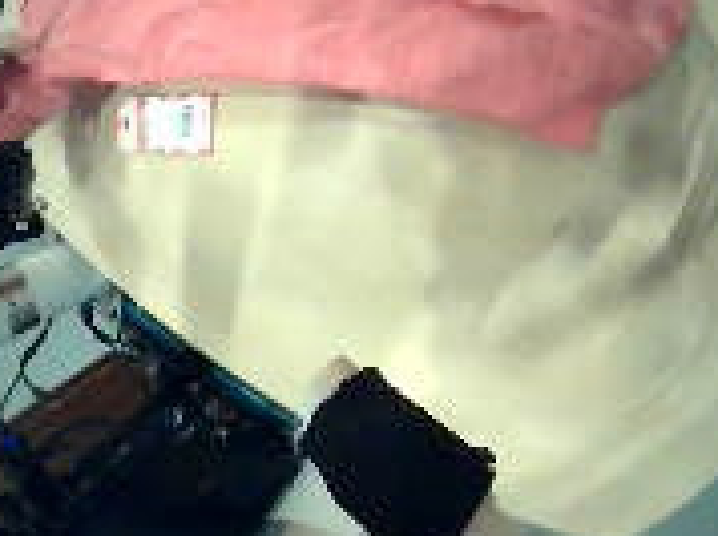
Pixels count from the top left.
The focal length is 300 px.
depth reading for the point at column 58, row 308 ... 28.1 cm.
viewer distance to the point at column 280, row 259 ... 19.7 cm.
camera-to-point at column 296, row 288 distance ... 20.1 cm.
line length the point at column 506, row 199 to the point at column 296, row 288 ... 13.7 cm.
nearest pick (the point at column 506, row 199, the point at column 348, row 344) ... The point at column 506, row 199.
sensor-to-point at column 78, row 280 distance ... 30.4 cm.
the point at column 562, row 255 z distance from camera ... 14.3 cm.
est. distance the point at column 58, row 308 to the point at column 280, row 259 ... 35.7 cm.
